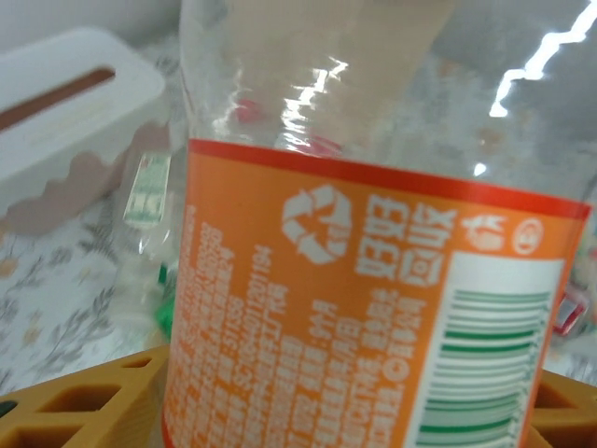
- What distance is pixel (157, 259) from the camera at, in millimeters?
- 313mm
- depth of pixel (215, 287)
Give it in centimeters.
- 5.5cm
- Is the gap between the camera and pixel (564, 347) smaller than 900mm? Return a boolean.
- True
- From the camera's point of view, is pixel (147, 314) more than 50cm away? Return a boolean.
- False
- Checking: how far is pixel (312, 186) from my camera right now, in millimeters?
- 47mm
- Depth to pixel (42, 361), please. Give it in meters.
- 0.293m
